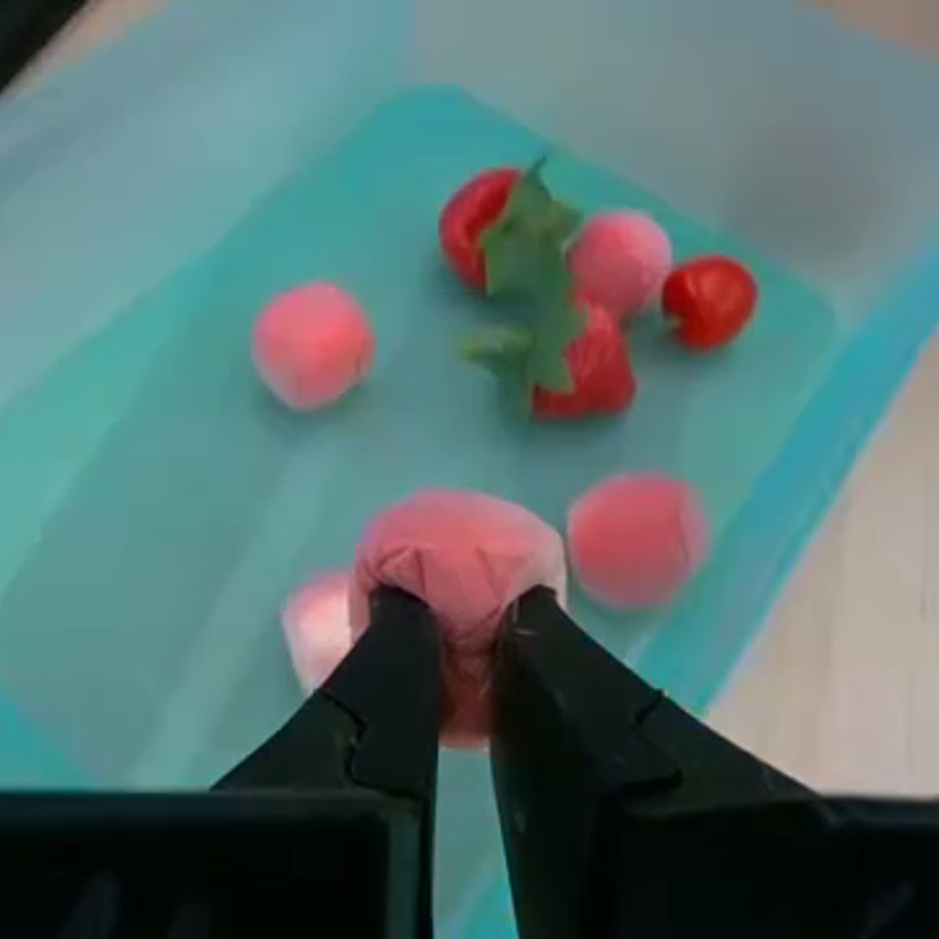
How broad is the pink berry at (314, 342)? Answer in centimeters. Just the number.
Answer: 3.2
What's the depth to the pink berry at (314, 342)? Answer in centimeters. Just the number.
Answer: 21.6
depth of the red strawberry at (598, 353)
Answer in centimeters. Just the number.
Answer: 21.3
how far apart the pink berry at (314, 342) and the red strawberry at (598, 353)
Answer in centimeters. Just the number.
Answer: 7.2
